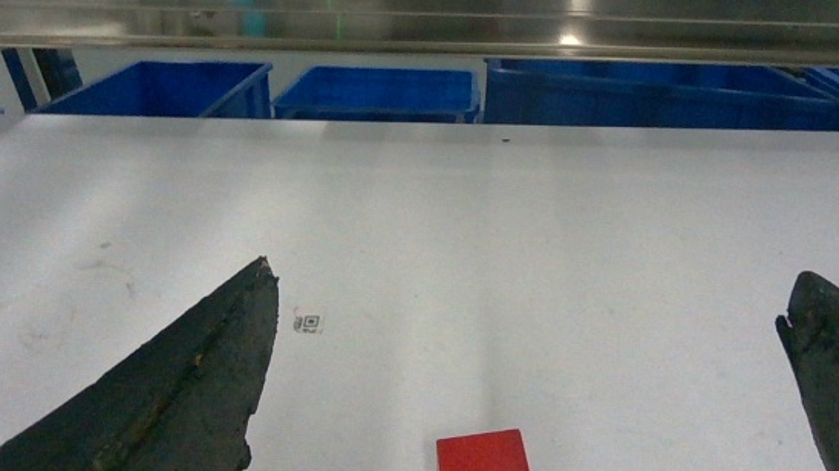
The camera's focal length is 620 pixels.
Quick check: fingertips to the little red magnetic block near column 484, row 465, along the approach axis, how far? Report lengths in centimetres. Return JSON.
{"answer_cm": 6.8}
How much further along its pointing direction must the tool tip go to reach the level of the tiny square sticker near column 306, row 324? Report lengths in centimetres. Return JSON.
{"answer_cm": 16.9}
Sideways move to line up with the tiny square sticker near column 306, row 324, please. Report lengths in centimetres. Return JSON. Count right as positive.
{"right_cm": -10.8}
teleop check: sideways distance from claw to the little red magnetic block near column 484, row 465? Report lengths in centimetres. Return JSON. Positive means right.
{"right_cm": -0.8}
